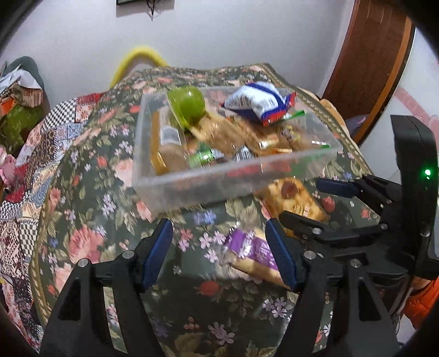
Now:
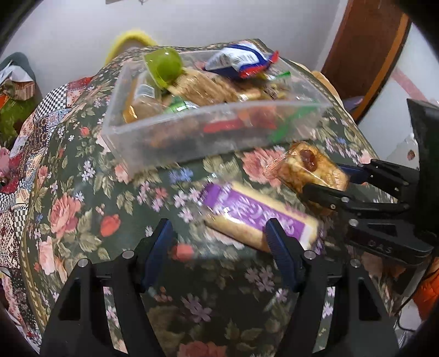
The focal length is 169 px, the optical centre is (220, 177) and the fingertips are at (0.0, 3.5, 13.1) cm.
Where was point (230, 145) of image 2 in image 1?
[249, 188]
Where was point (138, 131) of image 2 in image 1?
[168, 184]
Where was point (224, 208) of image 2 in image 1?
[248, 252]
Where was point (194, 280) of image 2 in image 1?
[220, 311]
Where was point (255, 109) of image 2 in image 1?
[275, 160]
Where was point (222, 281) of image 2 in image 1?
[243, 311]
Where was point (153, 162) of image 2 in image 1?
[177, 204]
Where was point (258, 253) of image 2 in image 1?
[274, 287]
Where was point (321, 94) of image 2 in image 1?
[331, 130]
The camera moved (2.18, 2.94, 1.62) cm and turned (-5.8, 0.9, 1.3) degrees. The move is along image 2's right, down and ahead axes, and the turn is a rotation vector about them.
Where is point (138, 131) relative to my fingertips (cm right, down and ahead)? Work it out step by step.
Match in image 1: (168, 184)
Lens distortion: too large to triangulate
Depth ≈ 12.2 cm
Right of the camera ≈ -6.6 cm
Down from the camera ≈ -3.7 cm
Offset = (right, down, depth) − fingertips = (-6.6, -3.7, 12.2) − (0.0, 3.5, 13.1) = (-6.6, -7.2, -0.9) cm
Between the fingers? no
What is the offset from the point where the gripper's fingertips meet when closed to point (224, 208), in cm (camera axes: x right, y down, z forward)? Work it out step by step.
Match in image 1: (248, 252)
Lens distortion: too large to triangulate
Depth ≈ 13.2 cm
Right of the camera = (x − centre x) × depth / focal length = (224 − 220) × 13.2 / 169 = 0.3 cm
Down from the camera = (y − centre y) × depth / focal length = (208 − 177) × 13.2 / 169 = 2.4 cm
Offset = (right, down, depth) − fingertips = (0.3, 2.4, 13.2) − (0.0, 3.5, 13.1) = (0.3, -1.1, 0.1) cm
Between the fingers? yes
